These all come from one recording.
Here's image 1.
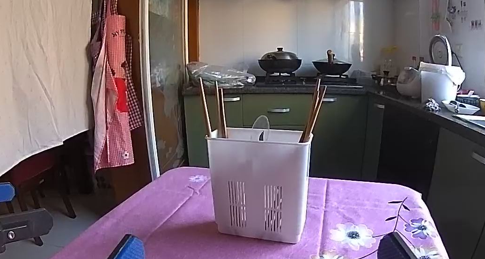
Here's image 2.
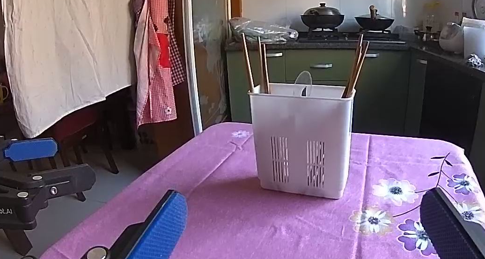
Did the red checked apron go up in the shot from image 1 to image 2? yes
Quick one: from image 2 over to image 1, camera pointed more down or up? up
